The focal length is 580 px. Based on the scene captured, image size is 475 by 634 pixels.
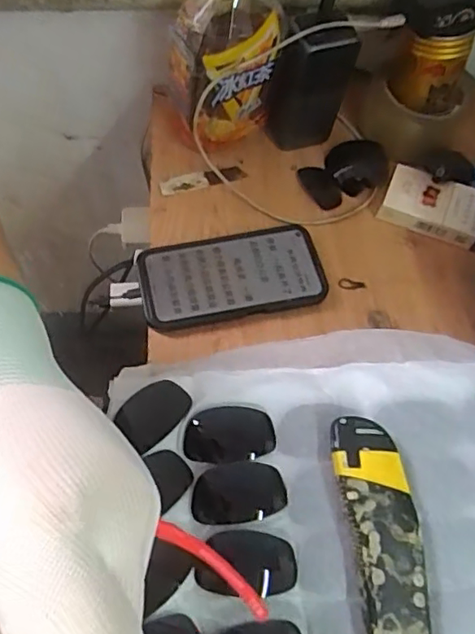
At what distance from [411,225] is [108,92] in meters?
0.36

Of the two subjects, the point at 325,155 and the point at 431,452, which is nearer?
the point at 431,452

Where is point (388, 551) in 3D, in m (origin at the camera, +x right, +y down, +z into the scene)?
(0.077, 0.124, 0.332)

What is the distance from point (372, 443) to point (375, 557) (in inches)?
2.37

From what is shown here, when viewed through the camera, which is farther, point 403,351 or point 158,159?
point 158,159

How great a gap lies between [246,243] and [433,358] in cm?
20.5

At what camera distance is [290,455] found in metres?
0.36

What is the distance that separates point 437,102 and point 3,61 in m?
0.46

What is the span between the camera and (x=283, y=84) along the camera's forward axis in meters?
0.53

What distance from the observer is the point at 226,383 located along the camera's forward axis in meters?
0.38

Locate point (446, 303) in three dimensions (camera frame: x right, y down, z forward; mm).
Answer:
(184, -15, 558)

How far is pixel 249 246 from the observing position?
1.780 ft

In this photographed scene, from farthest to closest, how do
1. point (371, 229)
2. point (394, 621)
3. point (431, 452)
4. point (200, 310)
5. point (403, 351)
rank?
1. point (371, 229)
2. point (200, 310)
3. point (403, 351)
4. point (431, 452)
5. point (394, 621)

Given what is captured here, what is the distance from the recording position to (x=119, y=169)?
774 millimetres

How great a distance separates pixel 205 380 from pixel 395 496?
12.7 cm

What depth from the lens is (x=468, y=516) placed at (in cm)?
36.1

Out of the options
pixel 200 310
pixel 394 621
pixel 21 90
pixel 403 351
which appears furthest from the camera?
pixel 21 90

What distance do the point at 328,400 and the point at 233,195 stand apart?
0.27 metres

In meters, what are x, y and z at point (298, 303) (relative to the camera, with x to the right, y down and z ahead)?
(0.050, -0.013, 0.528)

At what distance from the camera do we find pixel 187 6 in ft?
1.65

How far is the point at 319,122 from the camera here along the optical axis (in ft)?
2.10

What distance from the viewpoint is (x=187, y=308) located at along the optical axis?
0.51 m

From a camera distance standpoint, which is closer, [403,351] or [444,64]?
[403,351]
